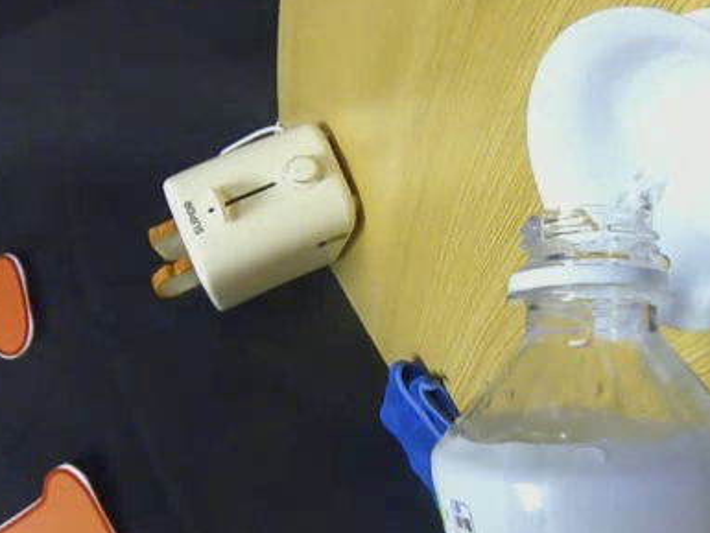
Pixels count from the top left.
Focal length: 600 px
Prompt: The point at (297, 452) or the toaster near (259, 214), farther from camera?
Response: That would be the point at (297, 452).

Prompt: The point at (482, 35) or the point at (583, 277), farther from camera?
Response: That would be the point at (482, 35).

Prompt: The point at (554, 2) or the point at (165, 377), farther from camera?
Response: That would be the point at (165, 377).

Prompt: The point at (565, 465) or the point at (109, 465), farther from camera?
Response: That would be the point at (109, 465).

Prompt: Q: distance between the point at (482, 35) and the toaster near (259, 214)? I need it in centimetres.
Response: I get 27 centimeters.

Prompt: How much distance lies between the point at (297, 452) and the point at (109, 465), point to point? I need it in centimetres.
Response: It's about 23 centimeters.

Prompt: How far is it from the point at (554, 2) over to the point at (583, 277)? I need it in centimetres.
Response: They're about 21 centimeters apart.

